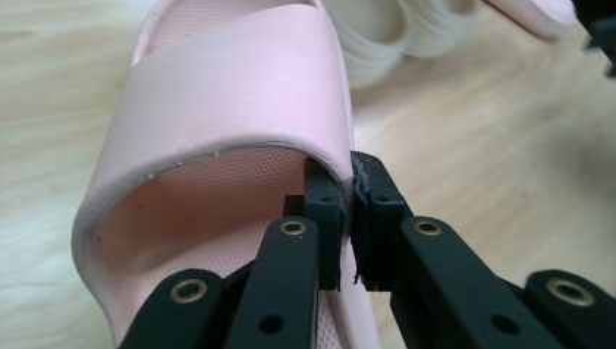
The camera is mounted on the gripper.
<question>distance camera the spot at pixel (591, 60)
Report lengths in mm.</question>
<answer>about 467 millimeters</answer>
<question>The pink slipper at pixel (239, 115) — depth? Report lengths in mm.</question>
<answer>about 89 millimeters</answer>
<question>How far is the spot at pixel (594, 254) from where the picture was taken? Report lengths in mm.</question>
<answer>about 322 millimeters</answer>
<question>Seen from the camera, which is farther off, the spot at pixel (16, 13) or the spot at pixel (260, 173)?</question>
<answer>the spot at pixel (16, 13)</answer>
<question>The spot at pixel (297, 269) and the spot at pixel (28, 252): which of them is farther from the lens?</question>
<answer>the spot at pixel (28, 252)</answer>
